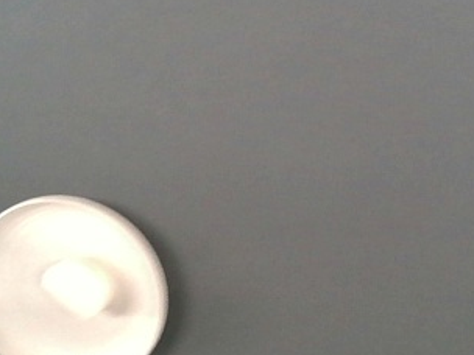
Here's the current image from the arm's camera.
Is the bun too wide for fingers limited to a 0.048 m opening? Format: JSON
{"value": true}
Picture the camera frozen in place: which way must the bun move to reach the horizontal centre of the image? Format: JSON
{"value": "right"}
